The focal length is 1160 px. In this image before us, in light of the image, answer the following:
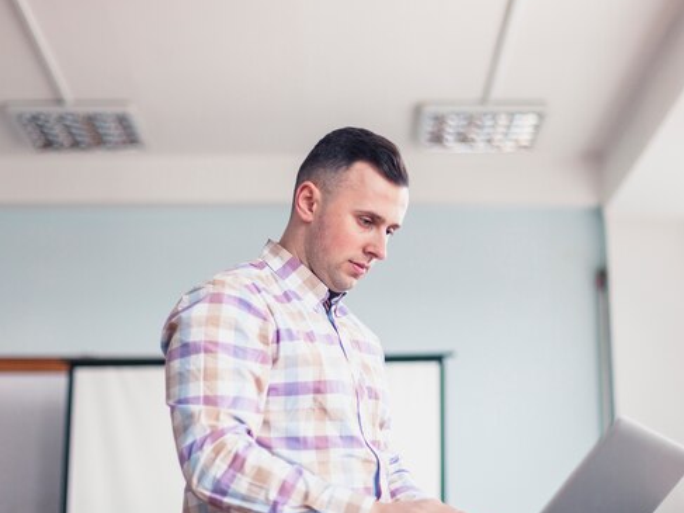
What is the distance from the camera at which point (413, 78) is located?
4156mm

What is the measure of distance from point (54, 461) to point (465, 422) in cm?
167

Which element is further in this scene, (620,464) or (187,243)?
(187,243)

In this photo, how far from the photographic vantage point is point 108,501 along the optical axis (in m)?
4.39

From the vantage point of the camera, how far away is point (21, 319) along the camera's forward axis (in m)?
4.85

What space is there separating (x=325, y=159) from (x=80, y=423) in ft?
10.3

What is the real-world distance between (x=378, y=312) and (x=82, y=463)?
1.34m

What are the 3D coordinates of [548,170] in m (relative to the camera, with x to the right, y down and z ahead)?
(0.87, -0.36, 4.92)

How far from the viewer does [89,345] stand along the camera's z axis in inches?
190

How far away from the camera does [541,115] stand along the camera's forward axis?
4417mm

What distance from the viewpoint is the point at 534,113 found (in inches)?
173

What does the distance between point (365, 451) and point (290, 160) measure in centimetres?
350

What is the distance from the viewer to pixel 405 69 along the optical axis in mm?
4093

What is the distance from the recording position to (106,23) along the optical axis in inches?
148

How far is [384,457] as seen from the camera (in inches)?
61.0

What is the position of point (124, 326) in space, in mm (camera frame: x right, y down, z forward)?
(-911, 294, 4844)

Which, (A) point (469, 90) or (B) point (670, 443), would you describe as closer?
(B) point (670, 443)

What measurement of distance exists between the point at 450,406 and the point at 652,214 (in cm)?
114

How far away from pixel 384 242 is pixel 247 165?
3374 millimetres

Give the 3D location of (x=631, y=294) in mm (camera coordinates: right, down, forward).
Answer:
(1180, 155, 4766)
